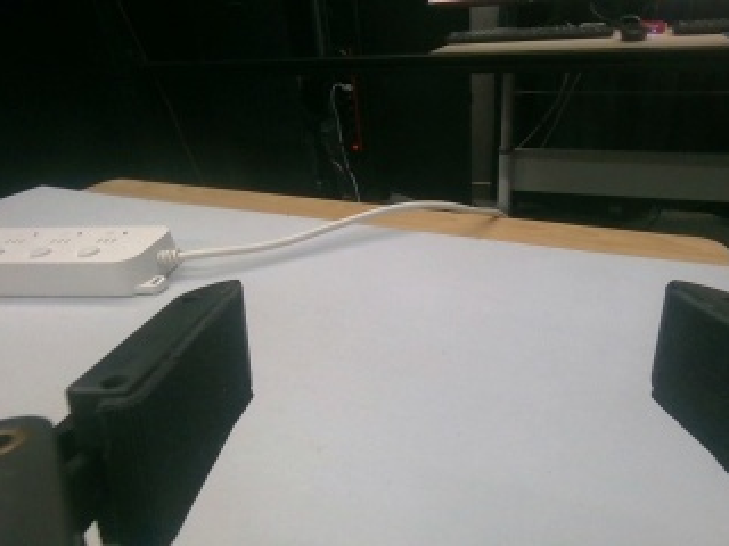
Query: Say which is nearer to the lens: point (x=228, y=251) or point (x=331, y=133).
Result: point (x=228, y=251)
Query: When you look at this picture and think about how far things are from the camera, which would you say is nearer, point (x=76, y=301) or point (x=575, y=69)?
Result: point (x=76, y=301)
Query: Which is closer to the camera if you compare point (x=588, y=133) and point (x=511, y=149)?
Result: point (x=511, y=149)
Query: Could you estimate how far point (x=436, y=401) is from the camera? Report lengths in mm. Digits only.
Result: 258
